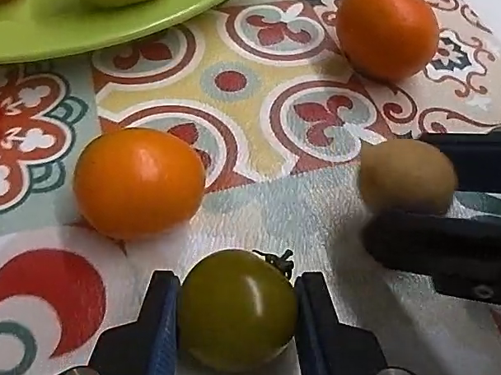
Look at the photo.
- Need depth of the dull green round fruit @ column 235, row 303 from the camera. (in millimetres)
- It's 103mm away.
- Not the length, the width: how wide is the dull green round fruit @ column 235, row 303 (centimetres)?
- About 2.6cm across.
